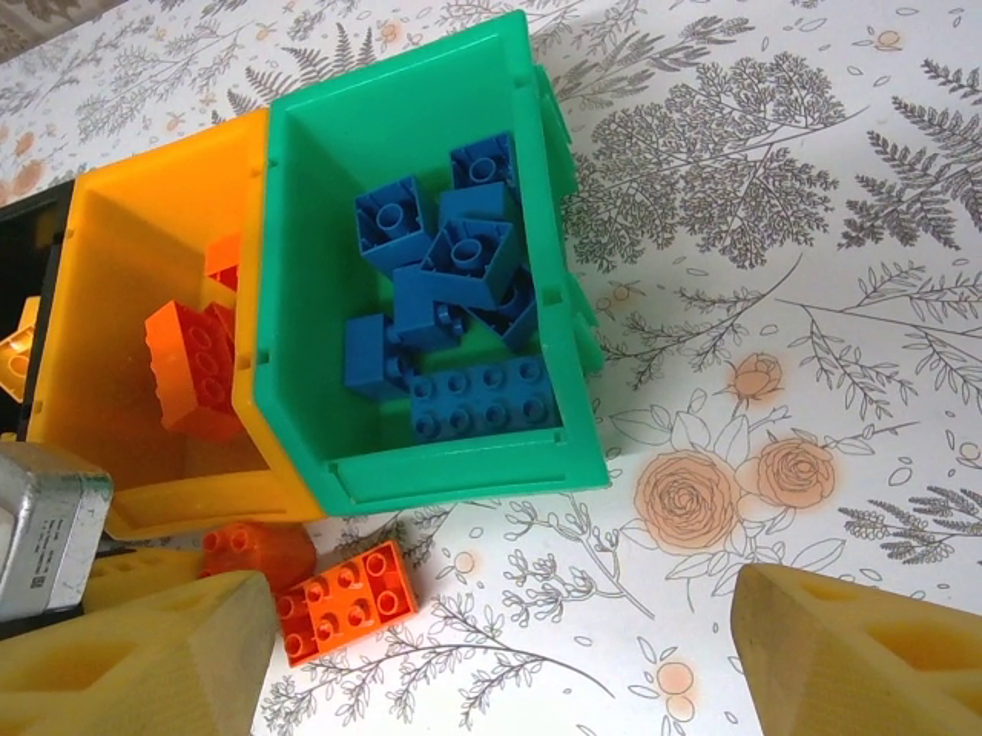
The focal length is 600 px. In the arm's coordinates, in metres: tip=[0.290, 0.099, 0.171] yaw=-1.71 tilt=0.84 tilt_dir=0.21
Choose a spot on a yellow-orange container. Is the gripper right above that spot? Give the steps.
Yellow-orange container: pixel (154, 215)
Where the gripper would land: (645, 582)
Gap right in the picture ≈ -0.232 m
Gap up in the picture ≈ 0.190 m
Picture right, in the arm's axes = (cos(yaw), sin(yaw)) = (cos(-1.71), sin(-1.71)) = (-0.139, -0.990)
Picture up, in the arm's axes = (-sin(yaw), cos(yaw)) = (0.990, -0.139)
Move = gap right × picture right + gap up × picture up = -0.232 × (-0.139, -0.990) + 0.190 × (0.990, -0.139) = (0.220, 0.203) m
Target = tip + move = (0.290, 0.099) + (0.220, 0.203) = (0.510, 0.302) m
Distance to move = √(0.220² + 0.203²) = 0.299 m
Lined up (within 0.02 m)? 0.299 ≥ 0.02, so no
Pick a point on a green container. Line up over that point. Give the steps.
Green container: pixel (459, 469)
Where the gripper would land: (645, 582)
Gap right in the picture ≈ -0.059 m
Gap up in the picture ≈ 0.042 m
Picture right, in the arm's axes = (cos(yaw), sin(yaw)) = (cos(-1.71), sin(-1.71)) = (-0.139, -0.990)
Picture up, in the arm's axes = (-sin(yaw), cos(yaw)) = (0.990, -0.139)
Move = gap right × picture right + gap up × picture up = -0.059 × (-0.139, -0.990) + 0.042 × (0.990, -0.139) = (0.050, 0.053) m
Target = tip + move = (0.290, 0.099) + (0.050, 0.053) = (0.340, 0.152) m
Distance to move = √(0.050² + 0.053²) = 0.073 m
Lined up to begin with (within 0.02 m)? 0.073 ≥ 0.02, so no
